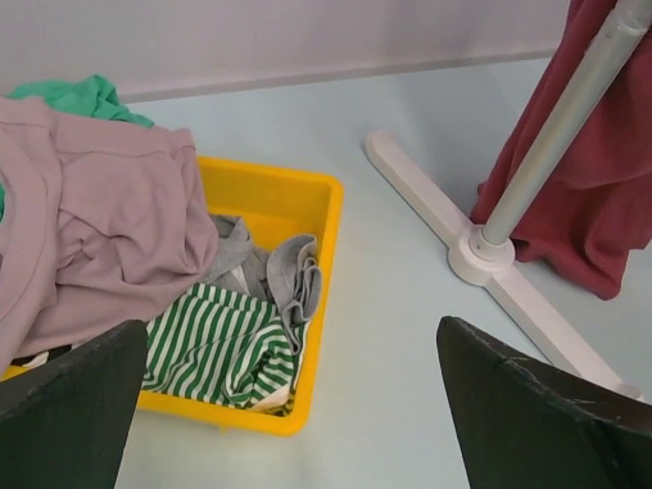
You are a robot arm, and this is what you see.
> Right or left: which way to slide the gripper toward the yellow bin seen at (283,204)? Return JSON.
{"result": "left"}
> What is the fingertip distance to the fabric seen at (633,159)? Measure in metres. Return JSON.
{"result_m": 0.336}
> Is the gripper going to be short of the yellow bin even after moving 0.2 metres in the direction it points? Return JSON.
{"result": true}
